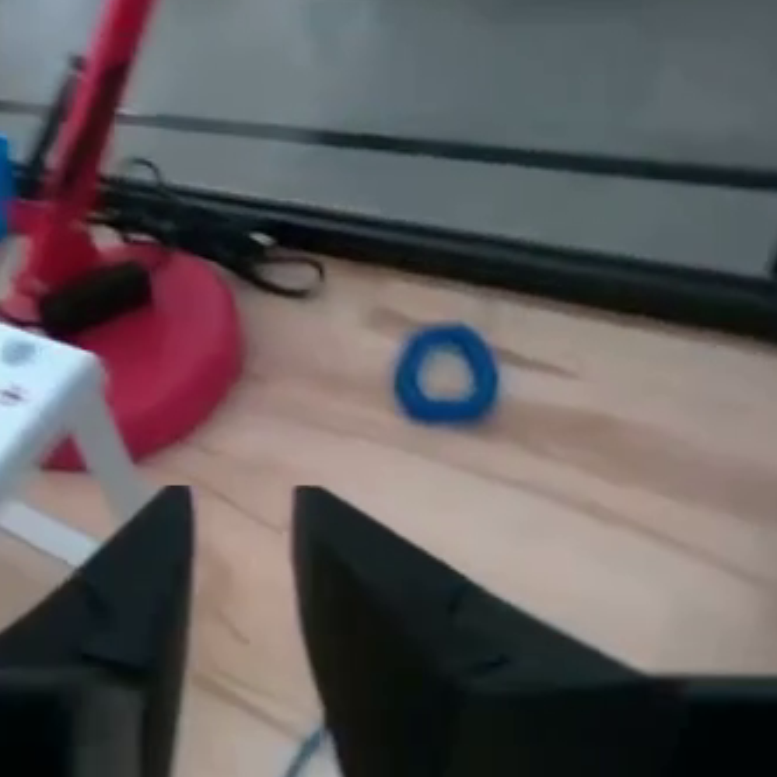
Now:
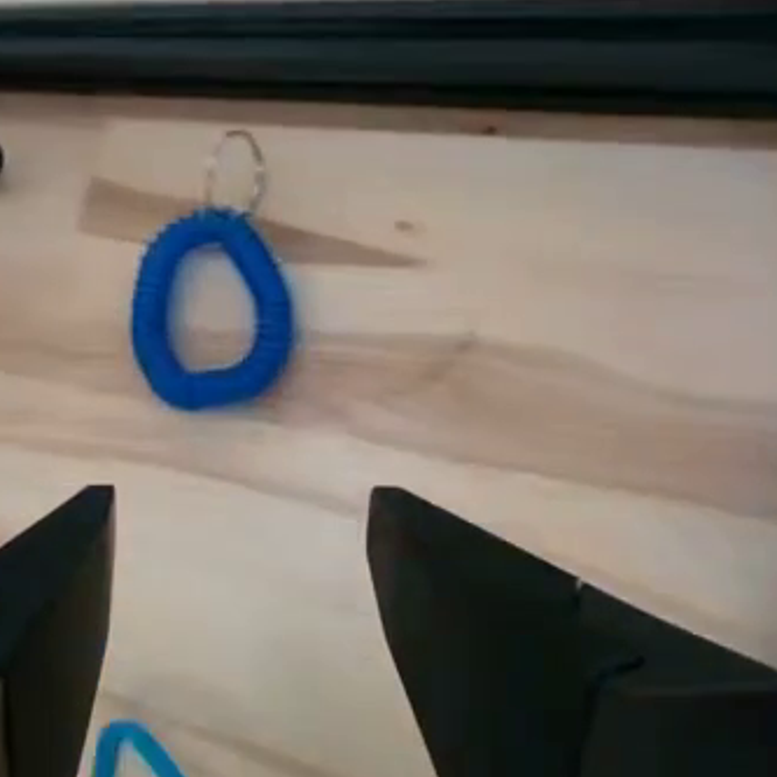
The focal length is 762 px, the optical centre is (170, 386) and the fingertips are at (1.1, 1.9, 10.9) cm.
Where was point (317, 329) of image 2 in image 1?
[511, 394]
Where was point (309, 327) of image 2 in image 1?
[506, 392]
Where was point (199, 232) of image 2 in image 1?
[443, 333]
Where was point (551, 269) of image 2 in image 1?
[657, 389]
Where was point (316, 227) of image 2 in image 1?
[513, 349]
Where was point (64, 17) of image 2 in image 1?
[378, 222]
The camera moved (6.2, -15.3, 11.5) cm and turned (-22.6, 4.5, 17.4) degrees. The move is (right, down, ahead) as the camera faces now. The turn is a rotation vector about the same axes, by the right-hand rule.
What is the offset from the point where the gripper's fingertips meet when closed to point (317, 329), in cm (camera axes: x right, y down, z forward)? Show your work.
Same point in image 1: (511, 394)
Lens distortion: small
Without the rotation = (511, 394) rotated by (22.6, -4.5, -17.4) degrees = (411, -18)
Shift in y = -18 - 329 = -347 px
Pixels from centre = -18 - 386 = -404 px
Depth = (focal length * move down - pixels from centre * move ahead) / shift = (762 * (-15.3) - (-404) * 11.5) / (-347) = (-11658.6 - (-4646)) / (-347) = -7012.6 / (-347) = 20.2 cm
Right of the camera = (x - centre x) * depth / focal length = (317 - 170) * 20.2 / 762 = 3.9 cm
Down from the camera = (y - centre y) * depth / focal length = (329 - 386) * 20.2 / 762 = -1.5 cm
Offset = (right, down, depth) - fingertips = (3.9, -1.5, 20.2) - (1.1, 1.9, 10.9) = (2.8, -3.4, 9.3) cm
Between the fingers? no
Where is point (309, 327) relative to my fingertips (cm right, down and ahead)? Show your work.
Same point in image 1: (506, 392)
Lens distortion: small
Without the rotation = (506, 392) rotated by (22.6, -4.5, -17.4) degrees = (406, -19)
Shift in y = -19 - 327 = -346 px
Pixels from centre = -19 - 386 = -405 px
Depth = (focal length * move down - pixels from centre * move ahead) / shift = (762 * (-15.3) - (-405) * 11.5) / (-346) = (-11658.6 - (-4657.5)) / (-346) = -7001.1 / (-346) = 20.2 cm
Right of the camera = (x - centre x) * depth / focal length = (309 - 170) * 20.2 / 762 = 3.7 cm
Down from the camera = (y - centre y) * depth / focal length = (327 - 386) * 20.2 / 762 = -1.6 cm
Offset = (right, down, depth) - fingertips = (3.7, -1.6, 20.2) - (1.1, 1.9, 10.9) = (2.6, -3.5, 9.3) cm
Between the fingers? no
